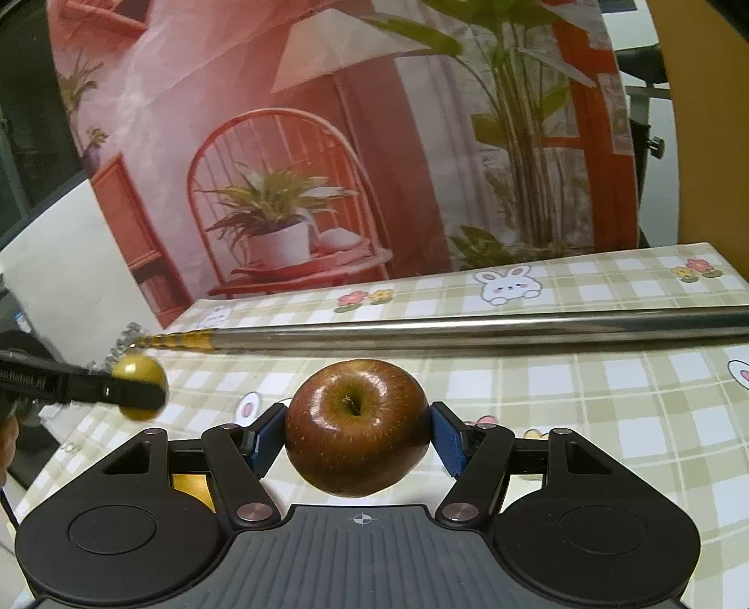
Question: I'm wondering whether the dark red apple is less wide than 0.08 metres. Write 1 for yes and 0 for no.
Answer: 1

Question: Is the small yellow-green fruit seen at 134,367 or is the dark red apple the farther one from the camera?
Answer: That would be the small yellow-green fruit.

